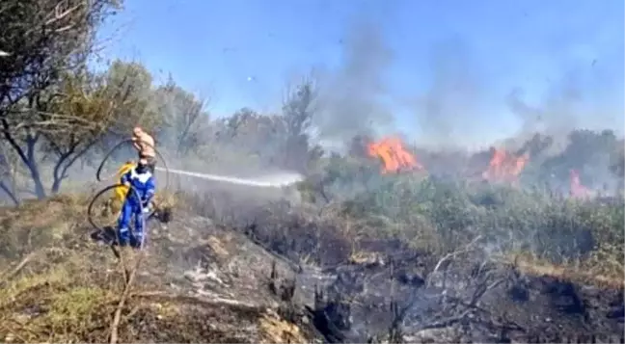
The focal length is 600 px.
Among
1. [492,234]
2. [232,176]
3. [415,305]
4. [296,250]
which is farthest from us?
[232,176]

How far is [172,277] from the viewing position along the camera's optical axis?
9.56 m

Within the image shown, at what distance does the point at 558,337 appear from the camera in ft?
31.1

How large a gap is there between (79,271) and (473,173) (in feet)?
107

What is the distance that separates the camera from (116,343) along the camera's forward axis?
5938 millimetres

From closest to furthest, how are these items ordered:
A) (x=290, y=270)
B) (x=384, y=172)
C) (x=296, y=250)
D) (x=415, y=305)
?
(x=415, y=305) → (x=290, y=270) → (x=296, y=250) → (x=384, y=172)

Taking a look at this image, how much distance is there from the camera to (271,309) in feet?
26.4

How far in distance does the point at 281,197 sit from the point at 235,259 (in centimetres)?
1518

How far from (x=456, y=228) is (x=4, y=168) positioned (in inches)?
568

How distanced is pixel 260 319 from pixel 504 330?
4159 millimetres

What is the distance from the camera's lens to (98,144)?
17.8 meters

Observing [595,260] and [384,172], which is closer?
[595,260]

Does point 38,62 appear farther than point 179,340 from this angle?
Yes

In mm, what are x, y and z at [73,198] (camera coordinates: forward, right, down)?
(13039, -5151, 562)

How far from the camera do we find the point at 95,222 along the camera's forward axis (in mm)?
11508

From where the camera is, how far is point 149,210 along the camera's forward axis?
10641 millimetres

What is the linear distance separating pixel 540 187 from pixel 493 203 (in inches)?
468

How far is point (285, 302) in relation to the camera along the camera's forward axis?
9250 mm

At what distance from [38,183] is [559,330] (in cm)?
1309

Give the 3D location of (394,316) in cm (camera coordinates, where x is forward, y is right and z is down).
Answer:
(1000, 135, 239)

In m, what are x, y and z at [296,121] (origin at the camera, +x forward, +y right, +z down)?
(47.66, -1.26, -3.96)

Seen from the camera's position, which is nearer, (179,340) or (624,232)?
(179,340)

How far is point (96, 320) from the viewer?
629cm
